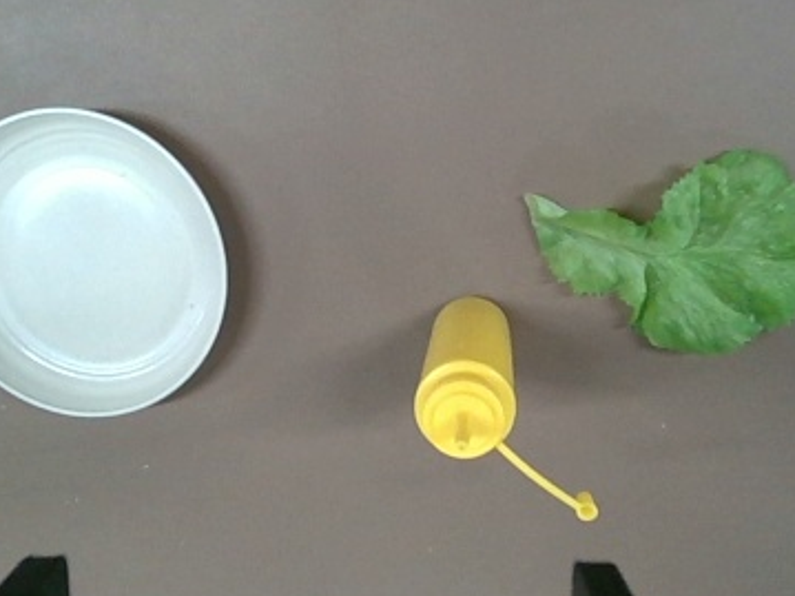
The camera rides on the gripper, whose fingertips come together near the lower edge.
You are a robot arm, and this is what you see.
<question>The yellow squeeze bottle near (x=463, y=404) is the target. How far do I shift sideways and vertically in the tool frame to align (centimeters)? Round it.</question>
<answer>Shift 5 cm right and 3 cm down.</answer>
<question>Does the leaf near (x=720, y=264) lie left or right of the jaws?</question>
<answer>From what I can see, right.</answer>
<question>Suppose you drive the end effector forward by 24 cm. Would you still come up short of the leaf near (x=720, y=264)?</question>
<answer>Yes</answer>
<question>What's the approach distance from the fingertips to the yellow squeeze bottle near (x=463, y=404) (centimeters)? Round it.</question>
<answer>Looks like 22 cm.</answer>
